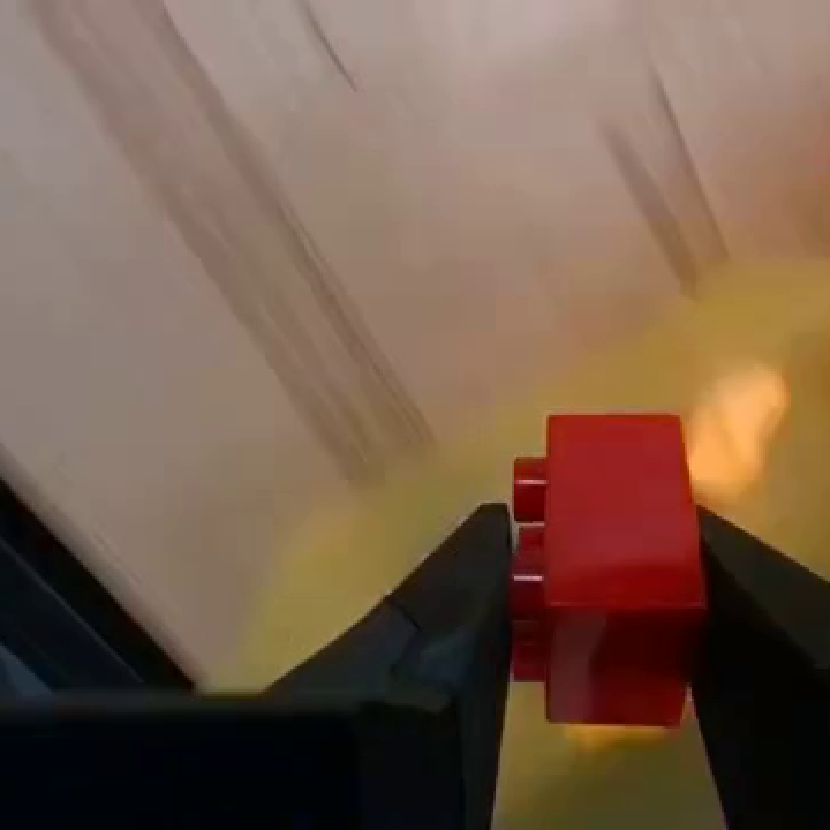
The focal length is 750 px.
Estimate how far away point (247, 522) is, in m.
0.20
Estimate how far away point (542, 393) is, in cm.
20.4
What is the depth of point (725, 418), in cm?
18.3
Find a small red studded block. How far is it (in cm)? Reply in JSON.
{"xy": [607, 566], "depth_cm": 8.6}
